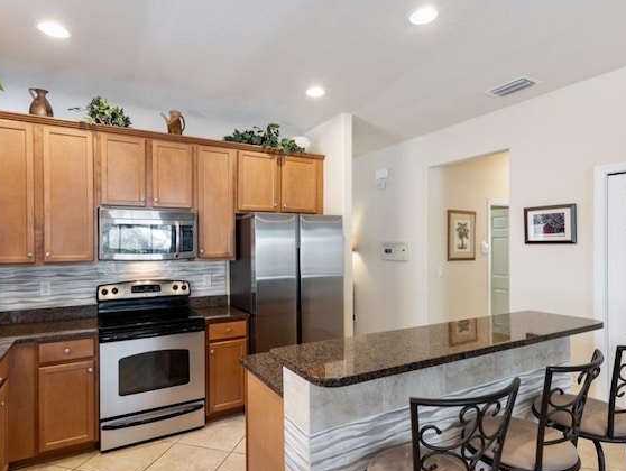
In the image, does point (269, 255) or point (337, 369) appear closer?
point (337, 369)

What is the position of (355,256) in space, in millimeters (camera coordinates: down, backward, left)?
(311, -5541, -615)

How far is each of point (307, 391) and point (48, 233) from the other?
2.47 m

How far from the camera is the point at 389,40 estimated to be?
2.39 m

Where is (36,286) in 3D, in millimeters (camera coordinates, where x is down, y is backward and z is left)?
(413, -2895, 2232)

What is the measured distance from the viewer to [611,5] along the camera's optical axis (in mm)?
2102

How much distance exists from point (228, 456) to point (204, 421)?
0.48 m

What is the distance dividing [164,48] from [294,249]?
181cm

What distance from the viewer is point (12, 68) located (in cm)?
265

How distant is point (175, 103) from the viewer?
3392 mm

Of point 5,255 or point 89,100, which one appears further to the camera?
point 89,100

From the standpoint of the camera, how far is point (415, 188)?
15.0ft

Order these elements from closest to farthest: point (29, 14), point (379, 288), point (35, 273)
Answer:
point (29, 14), point (35, 273), point (379, 288)

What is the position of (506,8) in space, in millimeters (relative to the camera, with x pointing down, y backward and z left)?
(-1223, -2085, -1039)

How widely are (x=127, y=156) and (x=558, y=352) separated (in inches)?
129

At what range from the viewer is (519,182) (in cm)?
349

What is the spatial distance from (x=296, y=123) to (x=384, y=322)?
108 inches

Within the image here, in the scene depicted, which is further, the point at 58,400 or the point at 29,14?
the point at 58,400

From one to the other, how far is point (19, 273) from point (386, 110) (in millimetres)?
3457

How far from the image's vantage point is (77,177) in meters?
2.81

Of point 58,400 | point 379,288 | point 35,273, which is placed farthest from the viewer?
point 379,288

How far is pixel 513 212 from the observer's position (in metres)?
3.55

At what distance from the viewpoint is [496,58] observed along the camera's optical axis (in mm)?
2647
